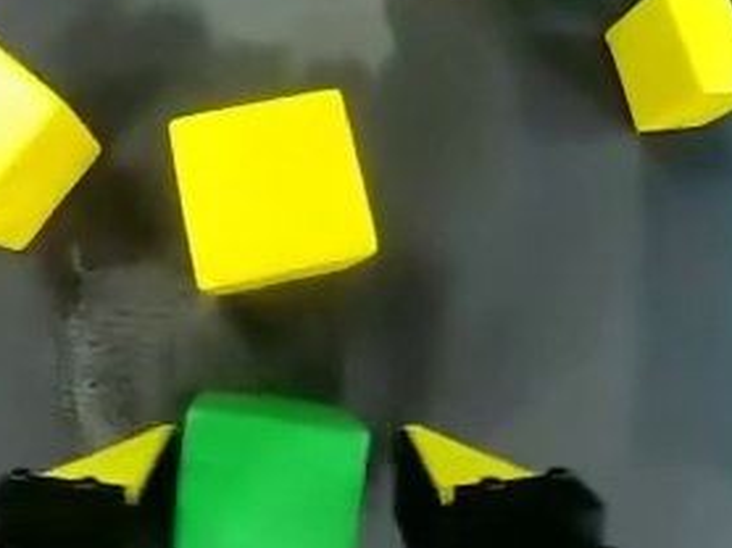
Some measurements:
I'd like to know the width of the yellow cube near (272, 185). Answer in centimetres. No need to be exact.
Roughly 3 cm.
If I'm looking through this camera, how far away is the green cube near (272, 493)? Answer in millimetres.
Estimated at 86 mm.
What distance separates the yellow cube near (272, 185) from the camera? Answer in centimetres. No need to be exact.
Its depth is about 9 cm.
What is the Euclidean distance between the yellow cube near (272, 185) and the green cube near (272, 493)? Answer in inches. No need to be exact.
Around 2 in.
